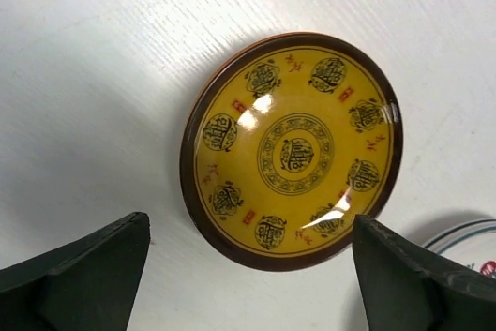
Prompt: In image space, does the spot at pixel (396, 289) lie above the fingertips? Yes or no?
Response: no

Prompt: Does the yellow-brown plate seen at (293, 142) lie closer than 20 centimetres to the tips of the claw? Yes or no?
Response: yes

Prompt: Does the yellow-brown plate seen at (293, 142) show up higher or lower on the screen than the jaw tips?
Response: higher

